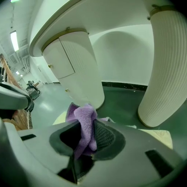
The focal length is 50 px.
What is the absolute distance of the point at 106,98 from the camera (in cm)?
72.5

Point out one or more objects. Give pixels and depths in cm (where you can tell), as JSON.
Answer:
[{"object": "seat", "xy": [163, 136]}, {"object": "cloth", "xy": [85, 121], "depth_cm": 8.6}]

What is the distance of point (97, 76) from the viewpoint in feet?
1.471

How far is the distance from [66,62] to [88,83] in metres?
0.214

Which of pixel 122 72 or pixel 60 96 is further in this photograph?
pixel 60 96

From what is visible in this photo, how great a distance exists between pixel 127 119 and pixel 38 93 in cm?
311.5

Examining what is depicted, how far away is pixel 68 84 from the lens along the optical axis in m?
0.376

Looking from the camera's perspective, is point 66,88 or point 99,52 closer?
point 66,88

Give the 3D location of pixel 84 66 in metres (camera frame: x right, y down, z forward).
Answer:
(-0.054, -0.175, 0.334)

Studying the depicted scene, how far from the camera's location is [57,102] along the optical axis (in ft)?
3.202

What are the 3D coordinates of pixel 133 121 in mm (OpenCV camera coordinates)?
(382, 261, 435)

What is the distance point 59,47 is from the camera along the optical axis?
0.689ft

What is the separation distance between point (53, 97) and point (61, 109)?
2.142 feet

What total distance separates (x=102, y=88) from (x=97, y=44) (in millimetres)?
539

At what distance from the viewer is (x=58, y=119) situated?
0.526ft

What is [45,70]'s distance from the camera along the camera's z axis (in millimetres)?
1710

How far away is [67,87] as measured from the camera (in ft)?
1.330

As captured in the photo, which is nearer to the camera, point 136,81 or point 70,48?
point 70,48
